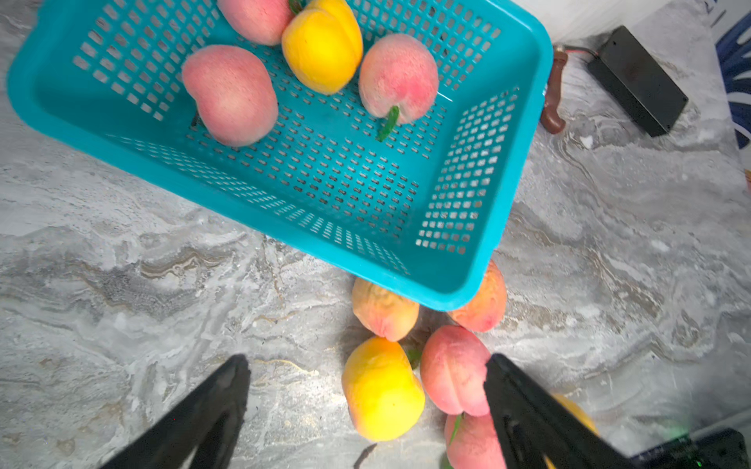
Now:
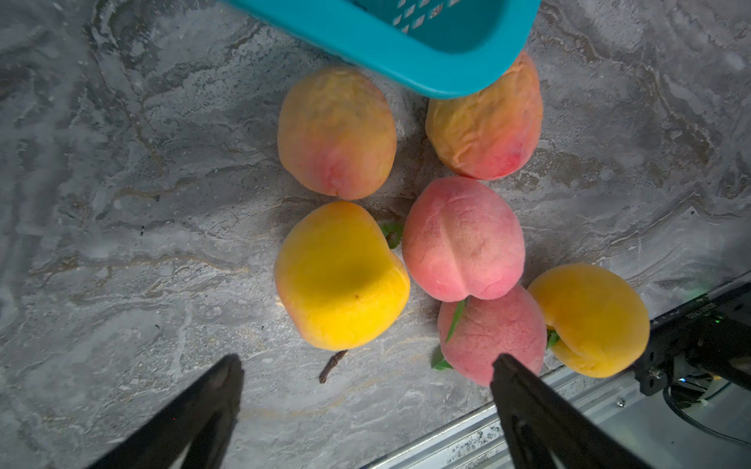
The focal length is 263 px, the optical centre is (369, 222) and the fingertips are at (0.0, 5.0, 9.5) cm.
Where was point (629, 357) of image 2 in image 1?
out of view
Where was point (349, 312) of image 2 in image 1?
[388, 413]
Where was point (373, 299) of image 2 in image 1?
[402, 406]
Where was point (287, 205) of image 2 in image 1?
[348, 331]
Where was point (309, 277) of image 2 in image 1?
[366, 388]
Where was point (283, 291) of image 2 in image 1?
[349, 394]
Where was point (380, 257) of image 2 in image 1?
[407, 379]
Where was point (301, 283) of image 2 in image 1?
[361, 391]
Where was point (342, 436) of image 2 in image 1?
out of view
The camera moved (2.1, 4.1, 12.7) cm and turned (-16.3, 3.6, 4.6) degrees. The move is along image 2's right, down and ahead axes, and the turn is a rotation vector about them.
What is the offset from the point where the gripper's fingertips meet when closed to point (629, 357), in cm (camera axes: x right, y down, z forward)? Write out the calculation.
Same point in image 1: out of view, so can't triangulate
Depth ≈ 19.2 cm
Right of the camera ≈ 19.0 cm
Down from the camera ≈ 9.3 cm
Offset = (right, down, depth) - fingertips = (19.0, 9.3, 19.2) - (0.0, 5.0, 9.5) = (19.0, 4.3, 9.7) cm
If I closed now, would that point be between the fingertips? no
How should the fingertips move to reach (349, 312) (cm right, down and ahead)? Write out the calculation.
Same point in image 1: (388, 413)
Lens distortion: small
Without the rotation = (388, 413) rotated by (16.3, -3.6, -4.6) degrees = (380, 315)
Shift in x = 380 - 349 = 31 px
Pixels from centre = 380 - 369 = 11 px
Depth = (focal length · move right - pixels from centre · move ahead) / shift = (263 · 2.1 - 11 · 12.7) / 31 = (552.3 - 139.7) / 31 = 412.6 / 31 = 13.3 cm
Right of the camera ≈ -1.0 cm
Down from the camera ≈ 4.3 cm
Offset = (right, down, depth) - fingertips = (-1.0, 4.3, 13.3) - (0.0, 5.0, 9.5) = (-1.0, -0.7, 3.8) cm
If I closed now, would that point be between the fingertips? no
